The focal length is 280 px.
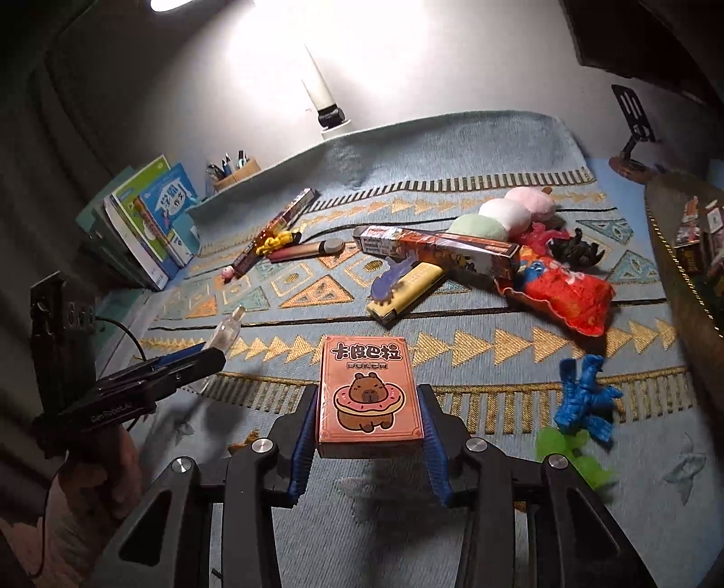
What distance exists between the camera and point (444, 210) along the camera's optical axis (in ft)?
0.936

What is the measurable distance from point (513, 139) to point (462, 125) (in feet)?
0.230

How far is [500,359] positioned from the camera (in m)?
0.159

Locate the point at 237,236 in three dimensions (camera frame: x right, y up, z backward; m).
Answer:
(-0.238, 0.158, -0.464)

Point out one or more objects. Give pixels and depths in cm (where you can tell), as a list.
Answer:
- red packet (561, 294): 14.6 cm
- lamp post (328, 109): 28.9 cm
- basket (670, 253)
- plush dango (502, 217): 20.0 cm
- pink poker card box (369, 389): 10.9 cm
- pen holder (238, 174): 39.3 cm

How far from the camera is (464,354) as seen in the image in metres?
0.172

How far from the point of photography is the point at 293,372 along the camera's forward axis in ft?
0.708

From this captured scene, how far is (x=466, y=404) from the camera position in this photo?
0.150 meters

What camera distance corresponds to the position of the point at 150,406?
123 mm

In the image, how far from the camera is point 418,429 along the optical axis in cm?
9.6

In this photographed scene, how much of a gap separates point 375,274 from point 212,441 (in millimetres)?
210

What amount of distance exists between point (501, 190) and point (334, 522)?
35.4 centimetres

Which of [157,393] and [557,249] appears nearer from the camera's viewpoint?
[157,393]

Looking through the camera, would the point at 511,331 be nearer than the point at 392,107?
Yes

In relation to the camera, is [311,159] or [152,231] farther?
[152,231]

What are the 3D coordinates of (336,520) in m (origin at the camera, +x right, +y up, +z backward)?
(-0.017, -0.115, -0.130)

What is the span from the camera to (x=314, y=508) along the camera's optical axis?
13.9 cm

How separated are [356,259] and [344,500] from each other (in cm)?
22.1
